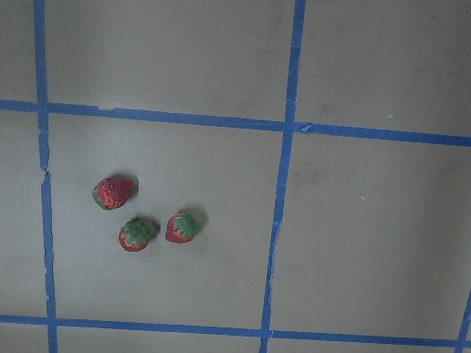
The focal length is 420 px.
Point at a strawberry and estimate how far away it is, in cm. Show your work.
Position in the image: (111, 192)
Endpoints: (92, 193), (130, 193)
Size in pixels = 130 − 92 = 38 px
Physical size ≈ 3.6 cm
Depth = focal length × physical size / size in pixels = 420 × 3.6 / 38 = 39.8 cm
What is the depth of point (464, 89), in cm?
42.1
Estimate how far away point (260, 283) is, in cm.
47.4
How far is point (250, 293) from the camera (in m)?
0.48
